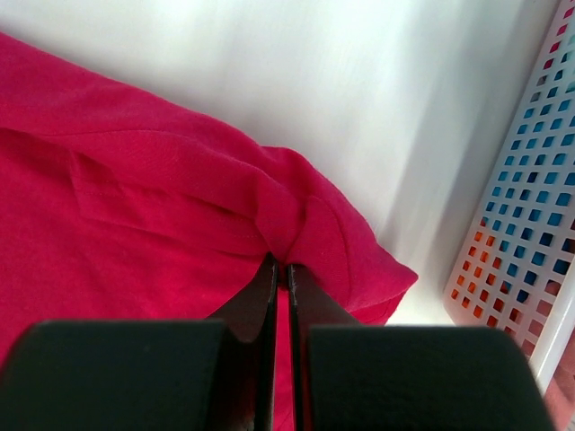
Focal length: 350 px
Query: What's the distance from my viewpoint to pixel x=77, y=50?
(A) 350 millimetres (B) 168 millimetres
Result: B
Query: Do you think pixel x=136, y=90 or pixel x=485, y=213 is closer to the camera?
(A) pixel x=136, y=90 (B) pixel x=485, y=213
Result: A
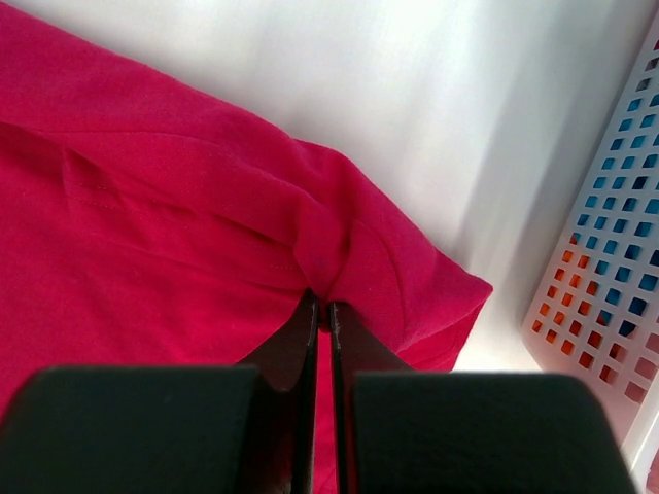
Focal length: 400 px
Query: What's the distance from my viewpoint to pixel x=355, y=273?
(A) 275 millimetres (B) 512 millimetres (C) 148 millimetres
Result: C
Query: Do you think pixel x=615, y=377 or pixel x=534, y=179 is closer to the camera?
(A) pixel x=615, y=377 (B) pixel x=534, y=179
Result: A
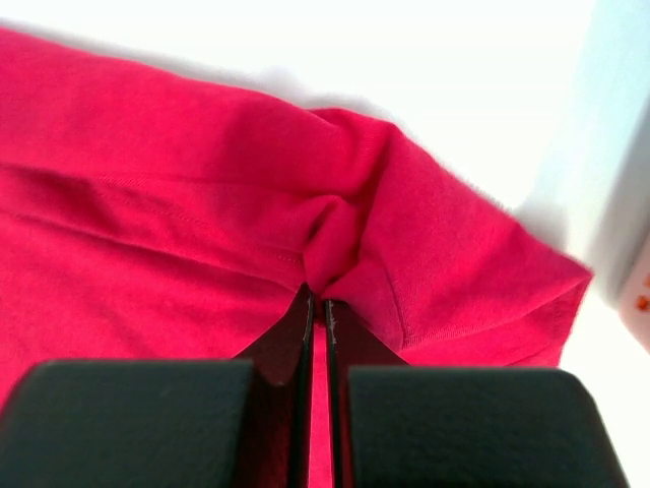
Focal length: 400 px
Query: What's the distance from my viewpoint to pixel x=36, y=128?
(A) 248 millimetres (B) 122 millimetres (C) 60 millimetres (D) 29 millimetres
Result: B
Query: Do you think pixel x=625, y=326 or pixel x=431, y=298 is closer to the camera?
(A) pixel x=431, y=298 (B) pixel x=625, y=326
Result: A
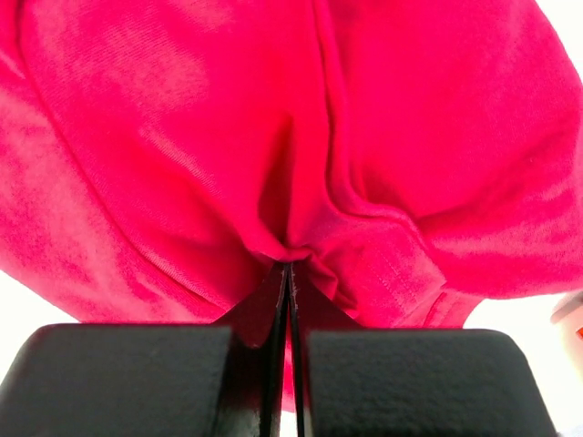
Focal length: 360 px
Query: What's the distance from my viewpoint to pixel x=122, y=263?
(A) 137 millimetres (B) 694 millimetres (C) 404 millimetres (D) 236 millimetres
Result: A
